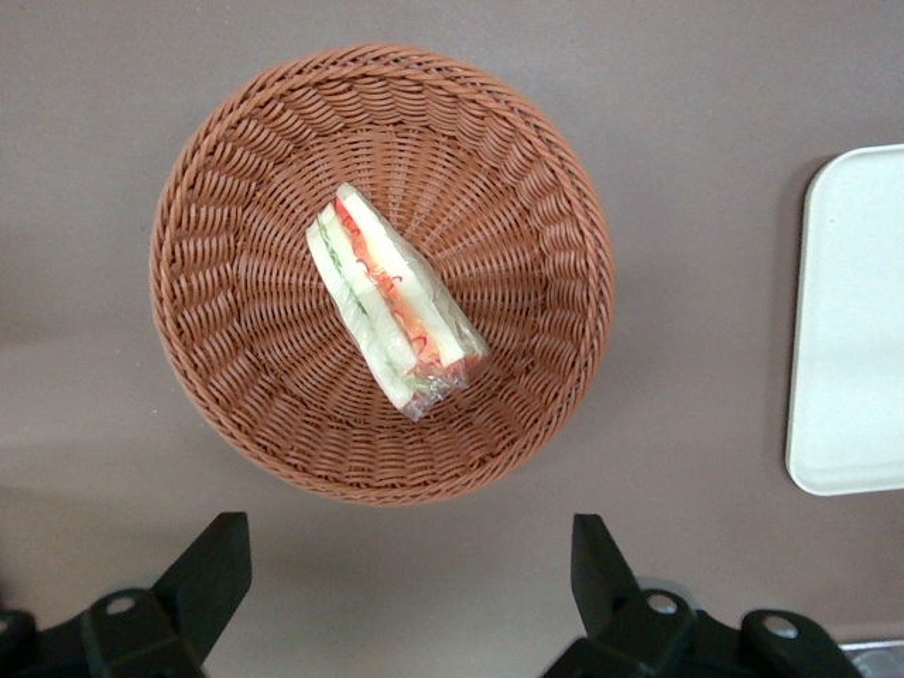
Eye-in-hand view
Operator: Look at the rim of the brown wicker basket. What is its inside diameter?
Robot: ~27.3 cm
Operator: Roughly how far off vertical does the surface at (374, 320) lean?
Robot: ~42°
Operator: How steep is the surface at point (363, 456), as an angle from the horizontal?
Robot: ~57°
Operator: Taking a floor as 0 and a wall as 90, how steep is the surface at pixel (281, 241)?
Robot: ~9°
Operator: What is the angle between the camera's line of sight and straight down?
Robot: ~15°
